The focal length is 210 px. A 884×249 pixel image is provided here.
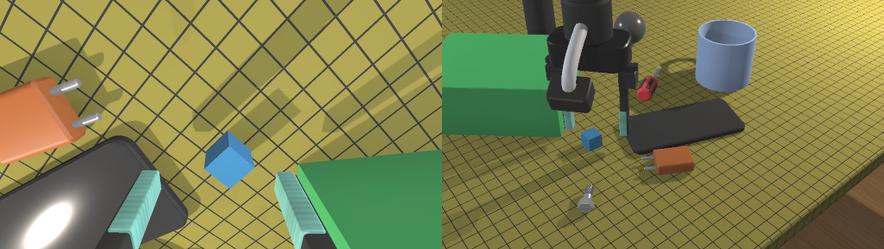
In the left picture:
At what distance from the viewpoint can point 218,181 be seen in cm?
13.9

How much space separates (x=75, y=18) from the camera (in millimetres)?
101

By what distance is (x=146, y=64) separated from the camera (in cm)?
10.9

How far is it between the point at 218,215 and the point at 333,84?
0.112 metres

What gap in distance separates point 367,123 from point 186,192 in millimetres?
120

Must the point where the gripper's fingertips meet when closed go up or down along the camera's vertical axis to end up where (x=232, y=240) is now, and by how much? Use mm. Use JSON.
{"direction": "down", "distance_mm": 58}

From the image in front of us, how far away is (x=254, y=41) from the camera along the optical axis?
10.6cm

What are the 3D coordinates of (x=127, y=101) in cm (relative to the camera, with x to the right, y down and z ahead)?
(-5.2, -1.2, 11.7)

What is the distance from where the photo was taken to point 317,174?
0.399ft

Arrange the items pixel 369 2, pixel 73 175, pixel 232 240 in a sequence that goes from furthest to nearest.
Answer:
pixel 232 240 → pixel 73 175 → pixel 369 2

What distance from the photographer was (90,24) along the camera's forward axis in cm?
10.2

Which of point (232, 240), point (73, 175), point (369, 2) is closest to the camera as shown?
point (369, 2)

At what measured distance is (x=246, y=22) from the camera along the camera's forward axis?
0.335 feet

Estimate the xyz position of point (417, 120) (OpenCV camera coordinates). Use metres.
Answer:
(0.115, -0.002, 0.123)

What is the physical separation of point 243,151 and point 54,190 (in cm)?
11.9

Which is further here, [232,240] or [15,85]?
[232,240]

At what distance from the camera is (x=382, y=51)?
0.354ft

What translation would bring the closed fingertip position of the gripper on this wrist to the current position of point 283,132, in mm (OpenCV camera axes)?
(39, -26, 12)

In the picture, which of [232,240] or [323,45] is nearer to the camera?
[323,45]

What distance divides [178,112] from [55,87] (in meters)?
0.061

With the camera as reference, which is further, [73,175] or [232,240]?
[232,240]

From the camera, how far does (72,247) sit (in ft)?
0.494

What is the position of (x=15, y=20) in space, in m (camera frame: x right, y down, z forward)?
(-0.098, -0.050, 0.101)

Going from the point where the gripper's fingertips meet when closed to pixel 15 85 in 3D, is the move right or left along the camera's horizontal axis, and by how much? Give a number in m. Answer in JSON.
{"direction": "left", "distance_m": 0.108}

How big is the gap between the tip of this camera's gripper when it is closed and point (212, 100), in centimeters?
4.4
